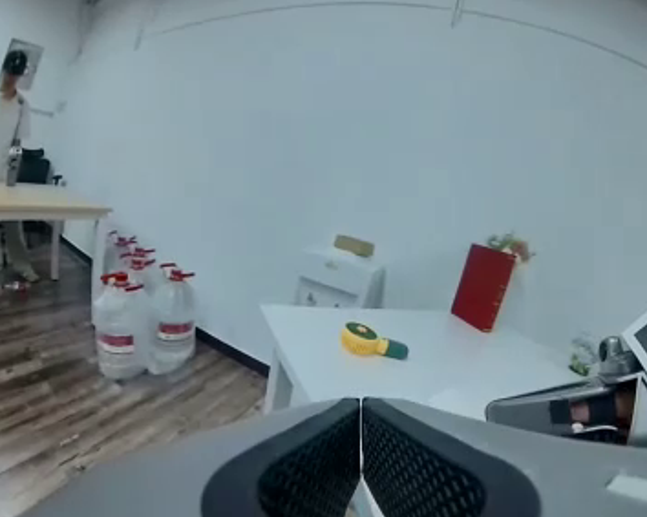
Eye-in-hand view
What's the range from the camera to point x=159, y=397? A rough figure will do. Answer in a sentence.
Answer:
Point x=159, y=397 sits 1.2 metres from the camera.
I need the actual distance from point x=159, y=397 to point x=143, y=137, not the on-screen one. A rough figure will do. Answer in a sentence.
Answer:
As the crow flies, point x=159, y=397 to point x=143, y=137 is 1.9 metres.
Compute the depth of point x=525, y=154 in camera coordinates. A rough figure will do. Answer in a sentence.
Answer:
The z-distance from the camera to point x=525, y=154 is 1.0 metres.
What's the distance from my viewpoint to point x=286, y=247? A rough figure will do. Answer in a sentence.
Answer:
From the viewpoint of this photo, point x=286, y=247 is 1.5 metres away.
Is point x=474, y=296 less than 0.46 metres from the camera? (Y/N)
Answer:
N.
